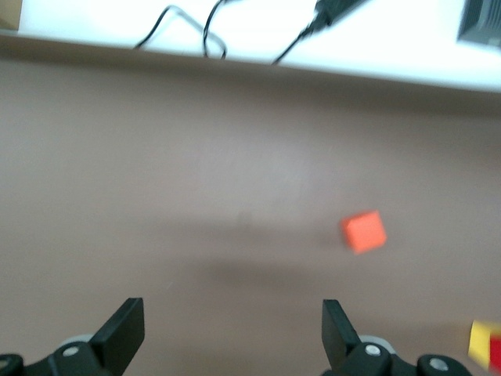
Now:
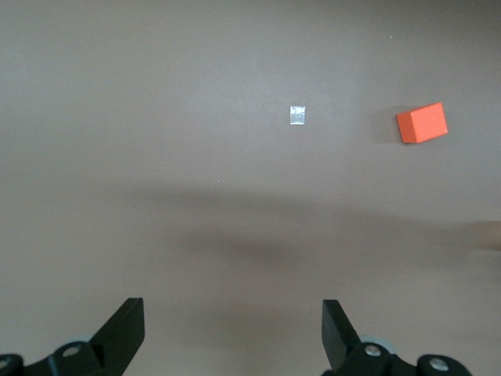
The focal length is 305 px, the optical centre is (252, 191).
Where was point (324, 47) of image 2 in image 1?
[266, 163]
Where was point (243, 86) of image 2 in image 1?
[191, 198]
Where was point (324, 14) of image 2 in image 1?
[265, 134]
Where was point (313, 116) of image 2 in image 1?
[258, 225]
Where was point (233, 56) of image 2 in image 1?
[182, 171]
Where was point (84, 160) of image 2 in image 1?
[41, 266]
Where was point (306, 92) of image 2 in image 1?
[251, 203]
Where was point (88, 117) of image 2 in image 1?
[48, 226]
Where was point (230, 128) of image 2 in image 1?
[179, 237]
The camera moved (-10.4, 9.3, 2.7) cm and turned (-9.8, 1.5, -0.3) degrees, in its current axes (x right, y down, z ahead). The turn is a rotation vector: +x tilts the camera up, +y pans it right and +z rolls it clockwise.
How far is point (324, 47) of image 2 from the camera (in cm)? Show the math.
Same point in image 1: (266, 163)
Lens distortion: small
With the camera's turn undone = (266, 163) rotated by (9.8, -1.5, 0.3) degrees = (259, 109)
Parallax in x = 259 - 324 = -65 px
Pixels from centre = 259 - 252 = 7 px
Depth = (focal length * move right - pixels from centre * move ahead) / parallax = (305 * (-10.4) - 7 * 2.7) / (-65) = (-3172 - 18.9) / (-65) = -3190.9 / (-65) = 49.1 cm
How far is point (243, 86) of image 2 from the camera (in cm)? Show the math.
Same point in image 1: (191, 198)
Lens distortion: small
With the camera's turn undone = (191, 198) rotated by (9.8, -1.5, 0.3) degrees = (182, 145)
Parallax in x = 182 - 243 = -61 px
Pixels from centre = 182 - 252 = -70 px
Depth = (focal length * move right - pixels from centre * move ahead) / parallax = (305 * (-10.4) - (-70) * 2.7) / (-61) = (-3172 - (-189)) / (-61) = -2983 / (-61) = 48.9 cm
